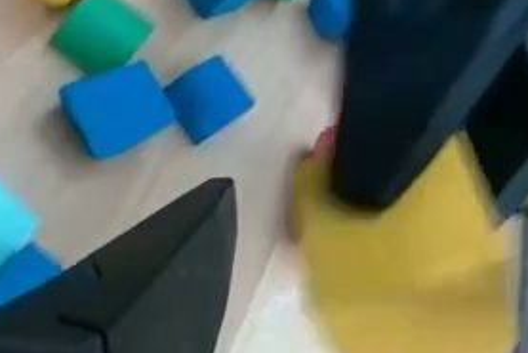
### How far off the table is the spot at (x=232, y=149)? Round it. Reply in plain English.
Its height is 0 centimetres.

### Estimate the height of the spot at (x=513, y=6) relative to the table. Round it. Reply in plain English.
It's 19 centimetres up.

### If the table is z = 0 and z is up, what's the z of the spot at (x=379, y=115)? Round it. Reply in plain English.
It's 17 centimetres up.

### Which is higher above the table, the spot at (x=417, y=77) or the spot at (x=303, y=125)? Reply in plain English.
It's the spot at (x=417, y=77).

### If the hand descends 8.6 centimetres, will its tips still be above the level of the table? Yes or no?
yes

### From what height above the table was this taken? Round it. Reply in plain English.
It's 23 centimetres up.

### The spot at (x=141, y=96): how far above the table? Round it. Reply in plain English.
Its height is 2 centimetres.

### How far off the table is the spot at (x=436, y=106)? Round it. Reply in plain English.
It's 18 centimetres up.

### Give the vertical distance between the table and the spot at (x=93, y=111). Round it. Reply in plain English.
Its height is 2 centimetres.

